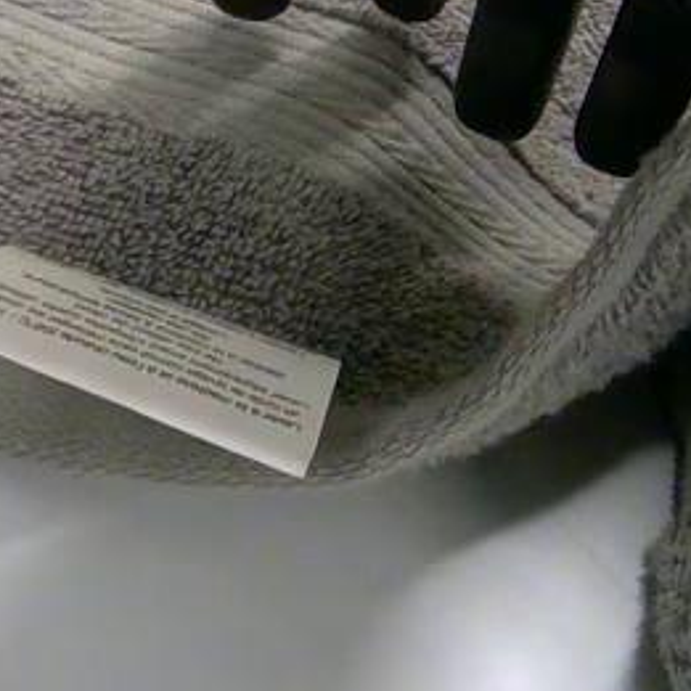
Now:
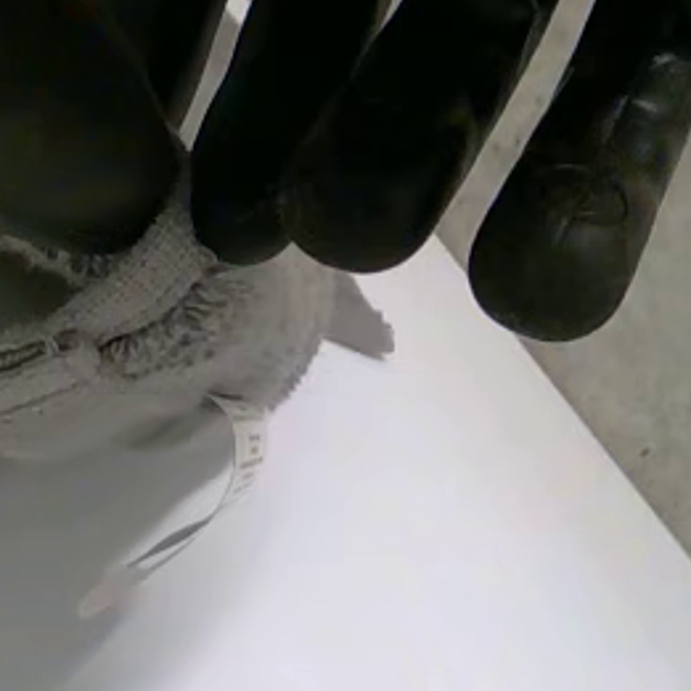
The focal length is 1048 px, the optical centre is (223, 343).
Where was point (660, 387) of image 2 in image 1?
out of view
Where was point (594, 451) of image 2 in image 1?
out of view
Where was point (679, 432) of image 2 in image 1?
out of view
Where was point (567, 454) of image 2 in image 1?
out of view
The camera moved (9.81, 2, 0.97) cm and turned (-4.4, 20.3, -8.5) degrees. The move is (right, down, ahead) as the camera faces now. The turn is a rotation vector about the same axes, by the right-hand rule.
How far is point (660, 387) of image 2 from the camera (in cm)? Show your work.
Same point in image 1: out of view, so can't triangulate
Depth: about 62.2 cm
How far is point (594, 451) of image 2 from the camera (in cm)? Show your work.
Same point in image 1: out of view, so can't triangulate
Depth: about 62.1 cm
